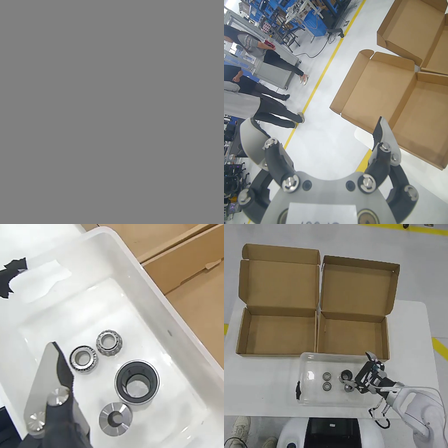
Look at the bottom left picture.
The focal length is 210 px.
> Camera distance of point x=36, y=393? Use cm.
10 cm
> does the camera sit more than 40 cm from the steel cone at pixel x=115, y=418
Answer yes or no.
No
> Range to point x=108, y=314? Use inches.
14 in
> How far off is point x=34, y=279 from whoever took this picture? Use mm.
301 mm
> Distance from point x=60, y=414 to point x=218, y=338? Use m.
0.29 m
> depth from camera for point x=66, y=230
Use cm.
41 cm
